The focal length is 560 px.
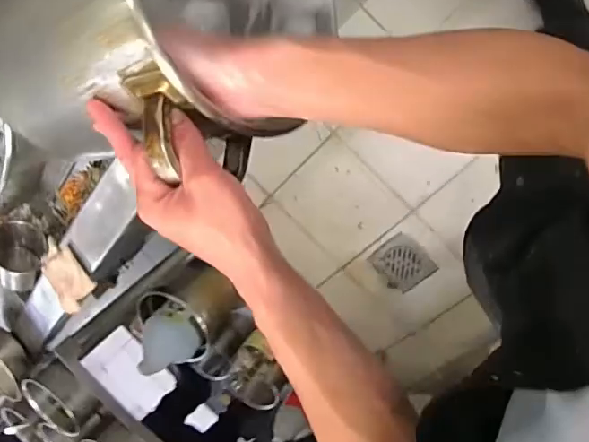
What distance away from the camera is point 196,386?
2286 mm

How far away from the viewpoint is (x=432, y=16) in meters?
1.163

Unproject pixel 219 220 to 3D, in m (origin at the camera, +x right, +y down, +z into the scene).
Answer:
(-0.049, 0.000, 0.364)

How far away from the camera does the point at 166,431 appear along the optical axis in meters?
2.008

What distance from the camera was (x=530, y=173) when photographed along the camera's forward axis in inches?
20.80

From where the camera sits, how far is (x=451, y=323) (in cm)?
160.3

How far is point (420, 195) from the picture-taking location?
1469 millimetres

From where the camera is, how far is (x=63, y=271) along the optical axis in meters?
0.915

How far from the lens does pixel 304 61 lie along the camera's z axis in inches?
13.72

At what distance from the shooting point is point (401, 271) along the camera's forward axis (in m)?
1.586
